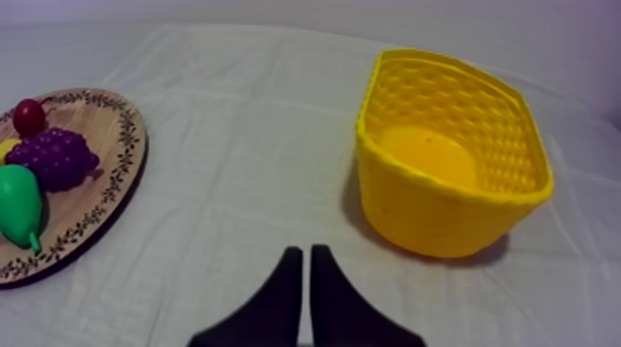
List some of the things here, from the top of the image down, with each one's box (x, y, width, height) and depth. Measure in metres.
yellow plastic basket: [357, 49, 197, 208]; 0.418 m
round wooden plate: [0, 89, 147, 197]; 0.363 m
red toy fruit: [13, 99, 33, 39]; 0.328 m
purple toy grapes: [6, 128, 93, 64]; 0.278 m
green toy vegetable: [0, 165, 42, 88]; 0.235 m

